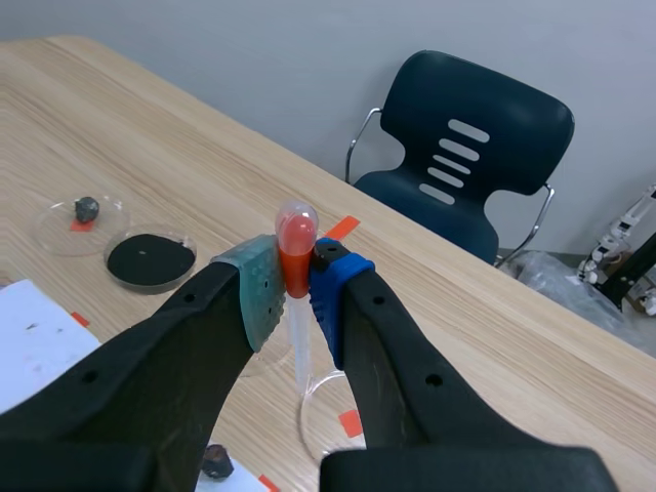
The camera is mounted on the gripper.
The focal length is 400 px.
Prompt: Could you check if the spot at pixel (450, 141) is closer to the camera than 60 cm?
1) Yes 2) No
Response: 2

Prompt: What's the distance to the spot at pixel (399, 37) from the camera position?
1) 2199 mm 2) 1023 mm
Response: 2

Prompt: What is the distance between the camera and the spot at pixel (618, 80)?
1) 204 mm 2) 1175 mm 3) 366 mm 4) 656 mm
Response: 2

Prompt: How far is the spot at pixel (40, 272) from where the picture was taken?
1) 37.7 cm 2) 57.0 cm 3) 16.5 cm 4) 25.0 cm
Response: 1

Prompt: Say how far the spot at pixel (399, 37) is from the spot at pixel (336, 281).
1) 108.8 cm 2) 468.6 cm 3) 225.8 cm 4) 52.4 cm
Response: 1

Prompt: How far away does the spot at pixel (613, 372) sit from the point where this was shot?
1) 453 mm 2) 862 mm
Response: 1

